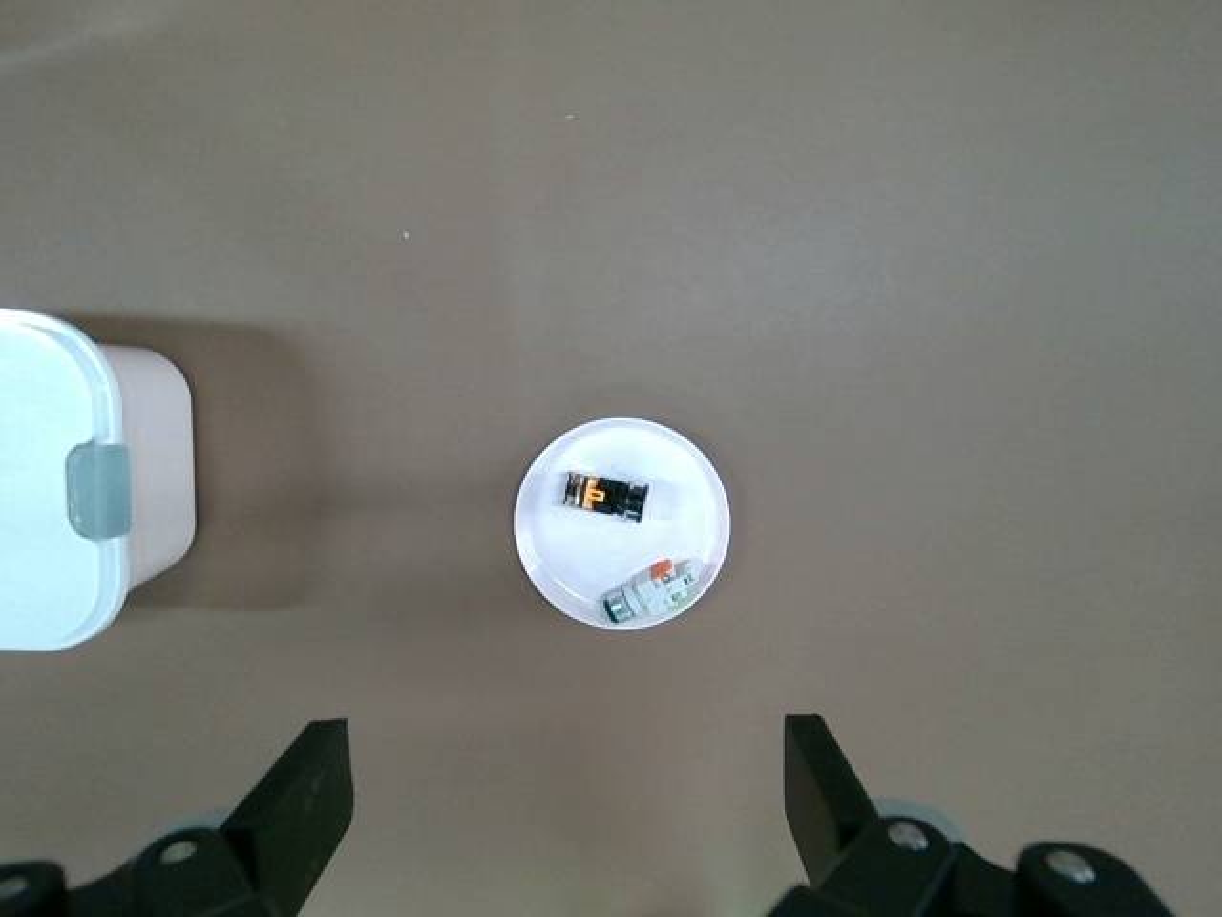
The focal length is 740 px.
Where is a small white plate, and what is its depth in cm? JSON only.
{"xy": [680, 478], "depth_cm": 63.9}
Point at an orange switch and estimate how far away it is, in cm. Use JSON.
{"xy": [604, 495], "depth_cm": 61.5}
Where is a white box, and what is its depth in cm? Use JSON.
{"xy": [42, 516], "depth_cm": 50.8}
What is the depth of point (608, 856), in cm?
69.4
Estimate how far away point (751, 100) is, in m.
0.60
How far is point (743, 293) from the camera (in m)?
0.62
